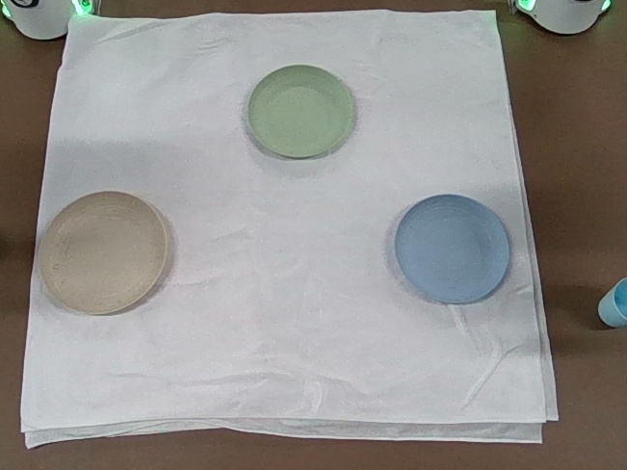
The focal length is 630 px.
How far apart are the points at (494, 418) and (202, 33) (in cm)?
89.4
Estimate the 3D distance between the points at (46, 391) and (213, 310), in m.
0.297
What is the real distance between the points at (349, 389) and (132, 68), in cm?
74.5
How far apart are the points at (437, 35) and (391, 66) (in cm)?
12.6
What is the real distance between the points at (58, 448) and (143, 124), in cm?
58.9
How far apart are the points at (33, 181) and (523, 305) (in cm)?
91.0
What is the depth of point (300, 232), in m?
1.136
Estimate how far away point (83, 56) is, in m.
1.264
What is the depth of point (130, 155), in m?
1.190
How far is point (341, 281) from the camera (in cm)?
109.8
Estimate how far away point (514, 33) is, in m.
1.280
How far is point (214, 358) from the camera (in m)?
1.048
